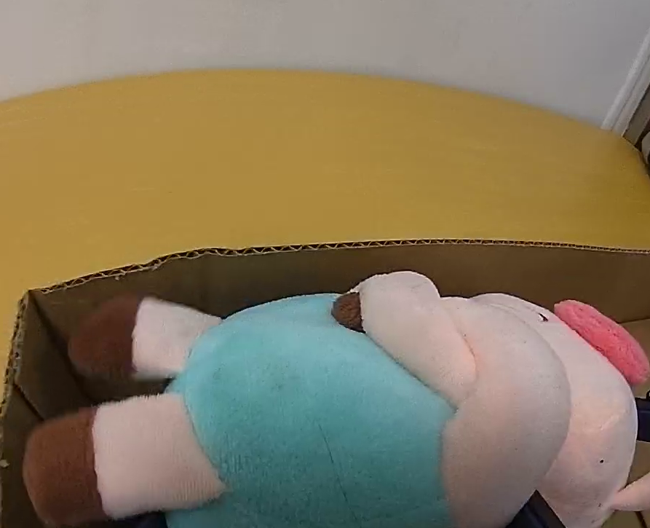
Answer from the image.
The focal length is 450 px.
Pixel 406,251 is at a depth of 16.4cm.
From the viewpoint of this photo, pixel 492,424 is 8.4cm away.
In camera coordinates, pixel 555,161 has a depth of 52.5cm.
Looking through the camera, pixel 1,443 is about 8.4cm away.
